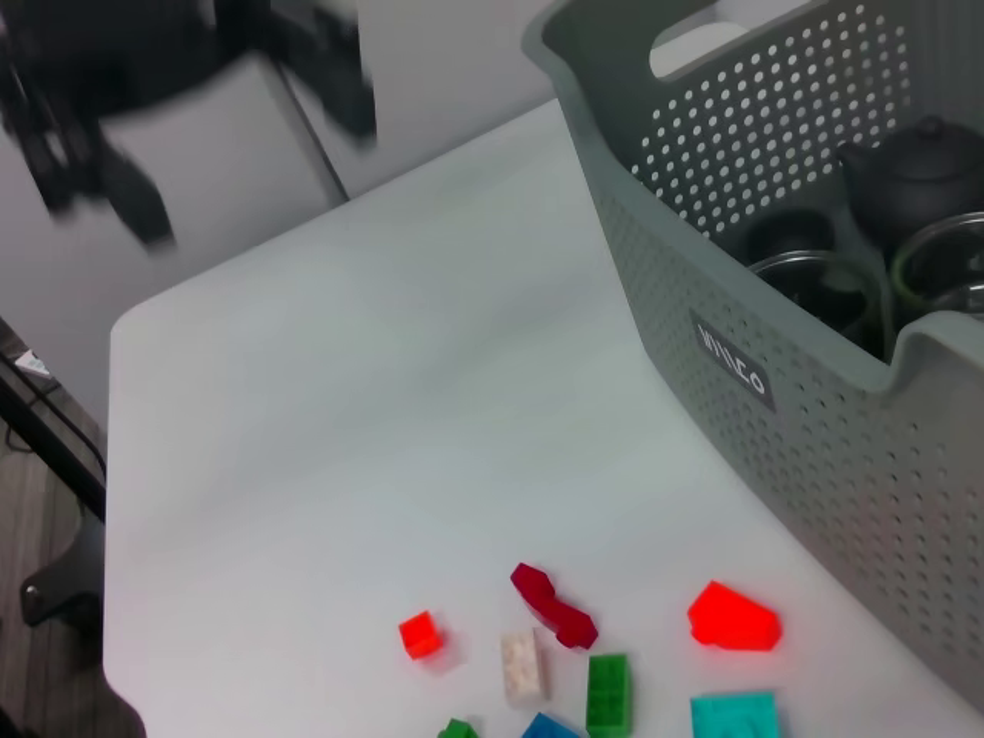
1. In camera depth, does carrying the small dark teapot to the grey-green storage bin near (858, 446) take it farther from the lens or closer to the lens?
closer
2. Going from the red block near (729, 621) to the small dark teapot near (920, 180), what are the camera-frame left/right, up/down and forward/back distances? (in cm) Use signs: + is right and up and forward.
12.9, 20.2, 11.9
3. Is a gripper opening of 1 cm wide enough to fit around the red block near (729, 621)? Answer yes or no.
no
